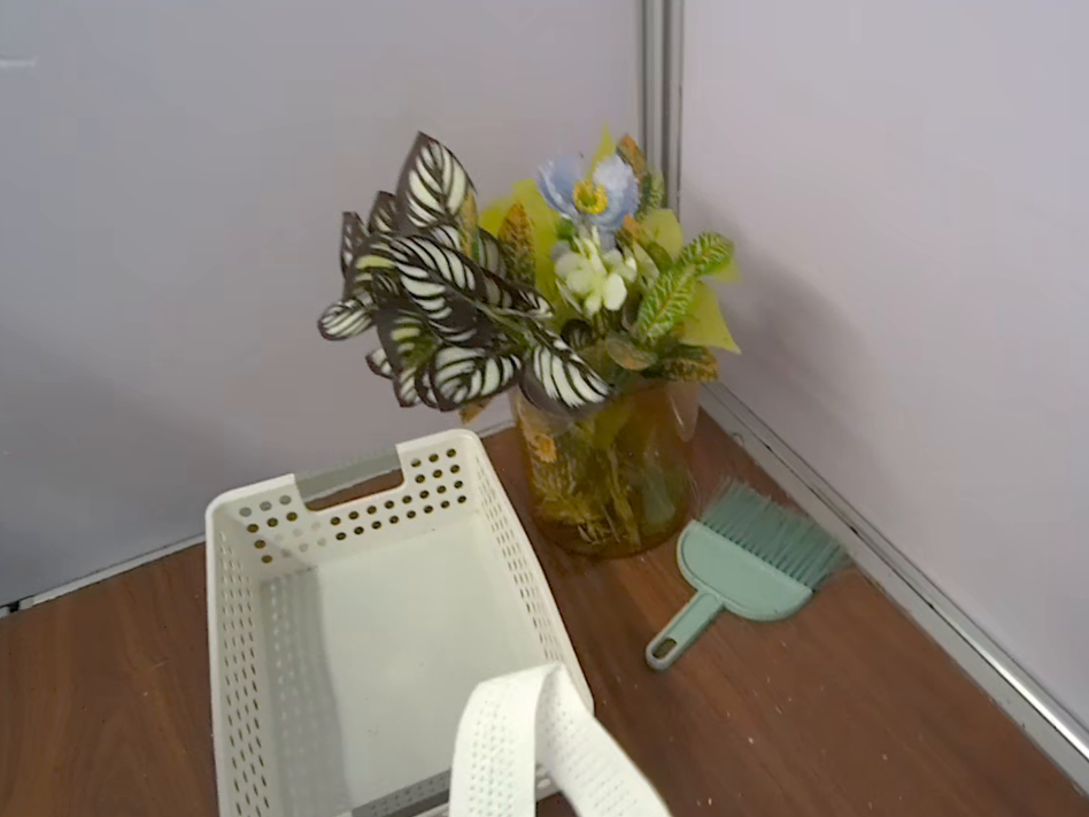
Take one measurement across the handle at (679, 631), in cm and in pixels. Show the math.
Real span ≈ 7.6 cm
Edge pixels: (648, 663), (716, 596)
Span in pixels = √((716 - 648)² + (663 - 596)²) = 95 px
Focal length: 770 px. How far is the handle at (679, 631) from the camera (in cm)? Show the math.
Depth = focal length × real span / span in pixels = 770 × 7.6 / 95 = 61.6 cm
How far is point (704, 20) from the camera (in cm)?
60.1
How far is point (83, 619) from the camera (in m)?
0.65
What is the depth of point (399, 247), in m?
0.45
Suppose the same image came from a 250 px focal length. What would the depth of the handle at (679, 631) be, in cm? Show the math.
Depth = focal length × real span / span in pixels = 250 × 7.6 / 95 = 20.0 cm
